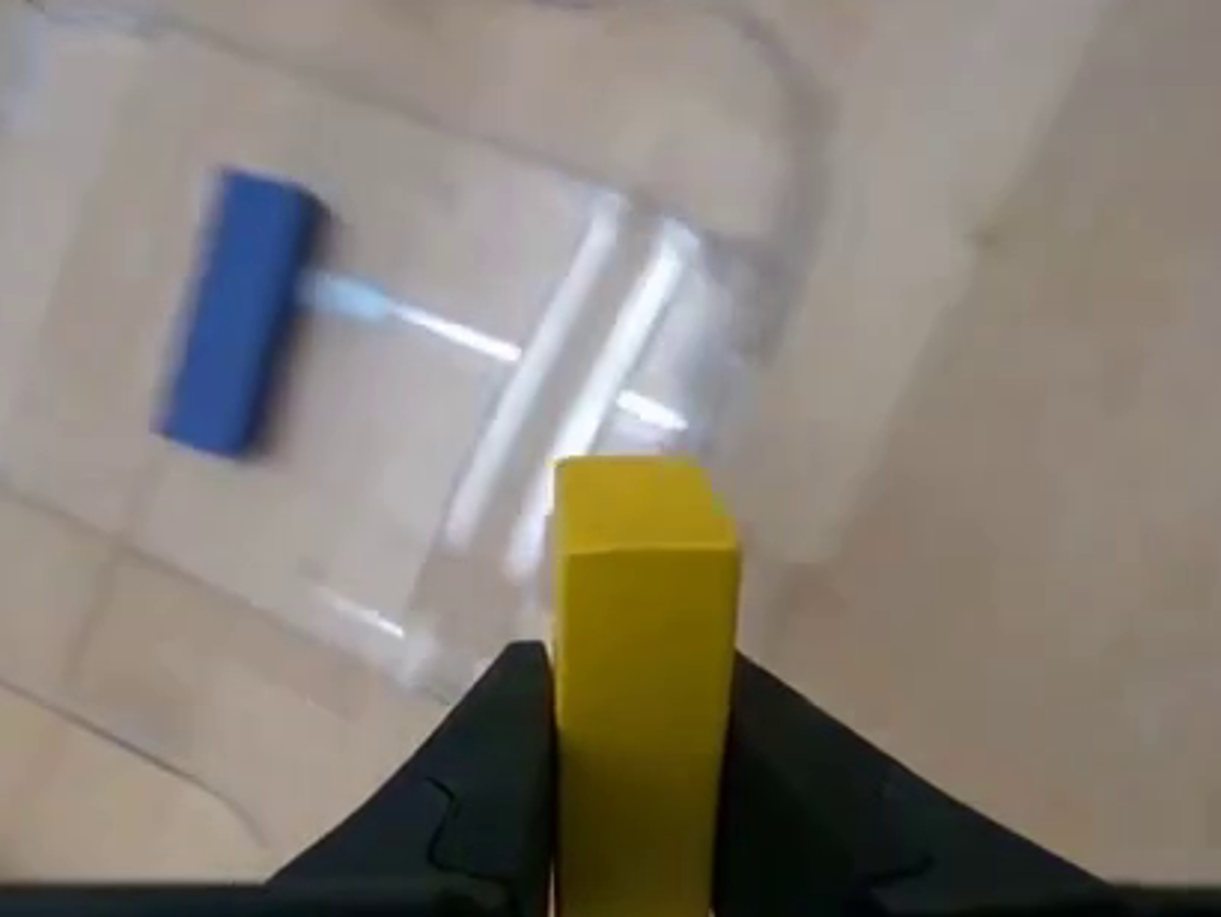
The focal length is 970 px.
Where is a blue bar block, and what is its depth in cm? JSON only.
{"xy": [260, 242], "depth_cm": 25.0}
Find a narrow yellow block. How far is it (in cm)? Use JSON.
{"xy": [644, 525], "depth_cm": 8.0}
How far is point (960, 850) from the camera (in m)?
0.062
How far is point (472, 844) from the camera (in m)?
0.064
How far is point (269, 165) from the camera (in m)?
0.268
